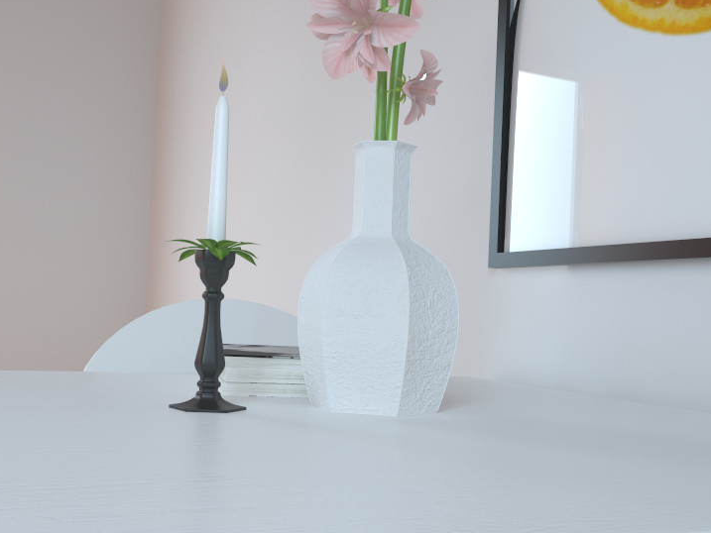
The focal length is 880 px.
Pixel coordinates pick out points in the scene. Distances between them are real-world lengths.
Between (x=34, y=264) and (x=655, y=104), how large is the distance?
261 cm

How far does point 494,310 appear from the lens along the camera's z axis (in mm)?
1302

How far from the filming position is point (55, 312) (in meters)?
3.18

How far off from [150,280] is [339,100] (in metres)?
1.66

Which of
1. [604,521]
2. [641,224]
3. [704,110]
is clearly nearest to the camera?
[604,521]

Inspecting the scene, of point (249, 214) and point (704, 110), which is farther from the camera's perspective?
point (249, 214)

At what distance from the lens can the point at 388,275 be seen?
743mm

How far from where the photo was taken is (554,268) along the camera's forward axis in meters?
1.19

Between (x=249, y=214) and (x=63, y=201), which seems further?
(x=63, y=201)

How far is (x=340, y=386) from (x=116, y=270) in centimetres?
269

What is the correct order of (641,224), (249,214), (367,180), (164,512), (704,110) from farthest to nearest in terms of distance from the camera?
(249,214) → (641,224) → (704,110) → (367,180) → (164,512)

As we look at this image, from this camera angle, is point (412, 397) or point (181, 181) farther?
point (181, 181)

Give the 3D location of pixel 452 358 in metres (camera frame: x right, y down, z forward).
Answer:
(0.09, 0.08, 0.78)

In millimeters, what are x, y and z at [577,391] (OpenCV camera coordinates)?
(284, 160, 1130)

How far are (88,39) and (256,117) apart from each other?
129 centimetres

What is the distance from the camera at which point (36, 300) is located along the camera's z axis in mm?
3152

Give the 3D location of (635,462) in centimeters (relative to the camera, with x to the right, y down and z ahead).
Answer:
(18, 12, 56)

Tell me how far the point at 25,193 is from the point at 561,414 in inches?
108

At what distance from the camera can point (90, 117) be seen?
326cm

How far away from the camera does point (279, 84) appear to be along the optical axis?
2.17 meters

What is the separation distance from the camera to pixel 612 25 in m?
1.10

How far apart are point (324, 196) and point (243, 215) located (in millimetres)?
528

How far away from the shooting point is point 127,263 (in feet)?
10.8
